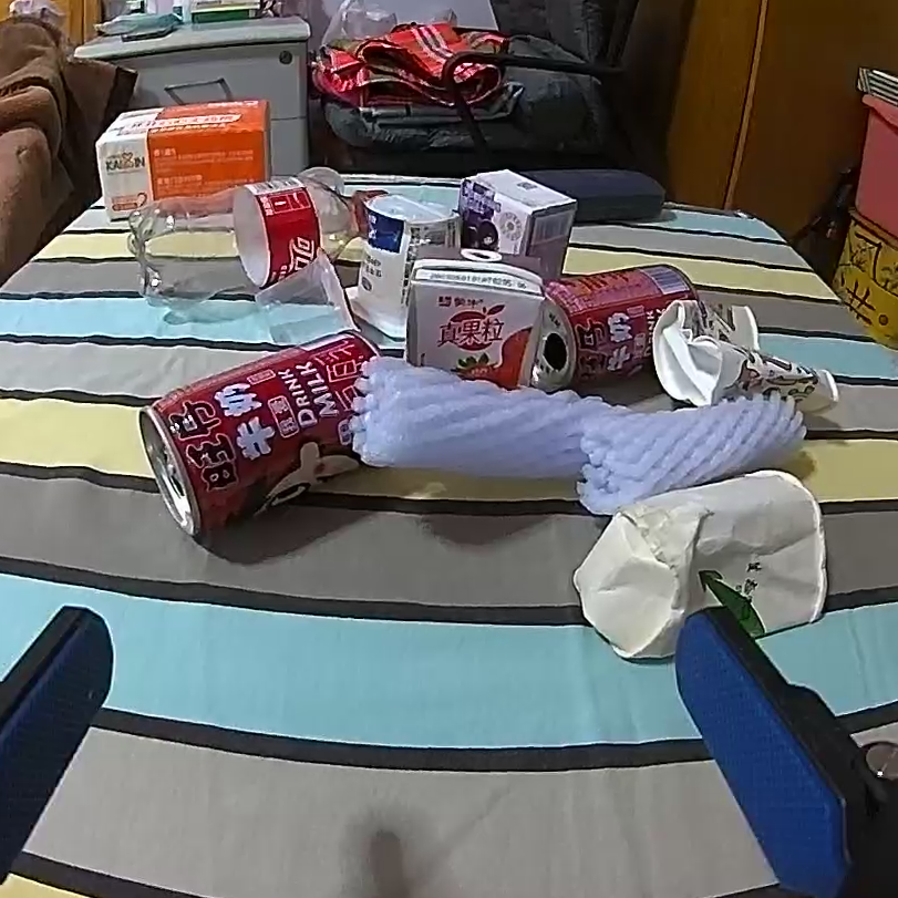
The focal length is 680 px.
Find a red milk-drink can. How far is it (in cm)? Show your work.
Pixel: (231, 445)
Edge pixels: (244, 365), (298, 494)
Span in pixels = √((298 − 244)² + (494 − 365)²) = 140 px
Physical span ≈ 4.6 cm
Distance from the camera = focal length × physical span ÷ span in pixels = 680 × 4.6 ÷ 140 = 22.3 cm
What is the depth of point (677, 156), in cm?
98.7
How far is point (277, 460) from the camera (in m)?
0.21
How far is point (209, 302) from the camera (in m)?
0.36
